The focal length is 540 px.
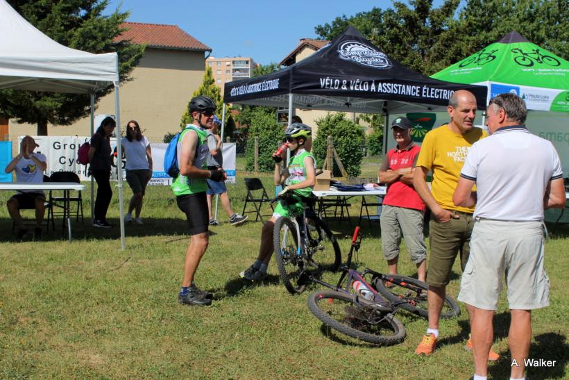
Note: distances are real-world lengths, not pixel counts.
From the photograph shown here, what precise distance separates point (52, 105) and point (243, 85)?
13673mm

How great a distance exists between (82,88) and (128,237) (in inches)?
114

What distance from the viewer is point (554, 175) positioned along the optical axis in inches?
120

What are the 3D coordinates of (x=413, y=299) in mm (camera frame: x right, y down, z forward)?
(1113, 943, 4672)

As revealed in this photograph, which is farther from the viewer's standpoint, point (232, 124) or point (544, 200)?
point (232, 124)

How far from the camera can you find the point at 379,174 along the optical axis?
5762 millimetres

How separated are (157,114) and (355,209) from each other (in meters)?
29.4

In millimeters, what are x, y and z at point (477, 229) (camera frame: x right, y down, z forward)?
(1101, 226, 3105)

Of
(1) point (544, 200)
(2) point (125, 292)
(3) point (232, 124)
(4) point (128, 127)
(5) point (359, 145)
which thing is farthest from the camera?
(3) point (232, 124)

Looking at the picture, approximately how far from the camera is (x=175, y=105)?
130ft

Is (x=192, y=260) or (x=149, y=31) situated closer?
(x=192, y=260)

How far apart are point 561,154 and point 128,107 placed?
104 ft

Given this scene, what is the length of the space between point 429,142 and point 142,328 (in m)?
2.63

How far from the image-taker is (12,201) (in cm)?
792

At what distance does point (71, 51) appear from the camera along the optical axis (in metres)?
7.20

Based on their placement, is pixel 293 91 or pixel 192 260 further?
pixel 293 91

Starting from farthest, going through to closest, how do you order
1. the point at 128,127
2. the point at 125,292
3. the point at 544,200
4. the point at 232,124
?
the point at 232,124 > the point at 128,127 > the point at 125,292 > the point at 544,200

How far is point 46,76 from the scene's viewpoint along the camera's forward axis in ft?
22.0

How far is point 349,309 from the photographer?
4137mm

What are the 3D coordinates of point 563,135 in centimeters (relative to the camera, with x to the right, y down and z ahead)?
(577, -112, 1125)

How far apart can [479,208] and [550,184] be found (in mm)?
432

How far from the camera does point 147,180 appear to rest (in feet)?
30.6

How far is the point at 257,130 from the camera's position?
2823cm
